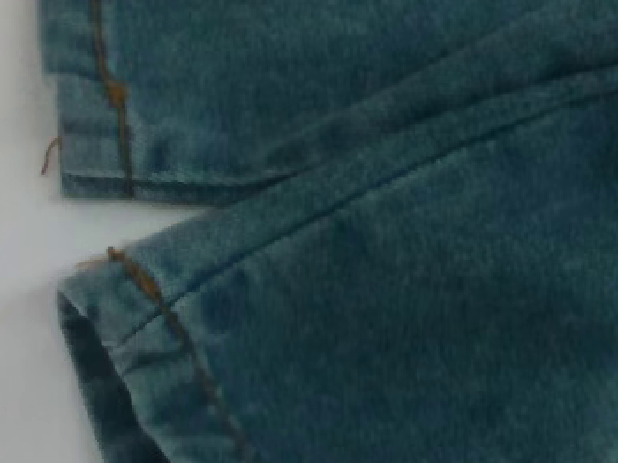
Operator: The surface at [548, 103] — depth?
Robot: 21.3 centimeters.
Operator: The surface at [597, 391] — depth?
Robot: 19.9 centimeters.
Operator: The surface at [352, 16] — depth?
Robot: 22.6 centimeters.
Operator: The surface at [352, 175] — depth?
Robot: 21.0 centimeters.
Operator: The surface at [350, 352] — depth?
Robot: 20.6 centimeters.
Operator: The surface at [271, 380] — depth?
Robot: 20.5 centimeters.
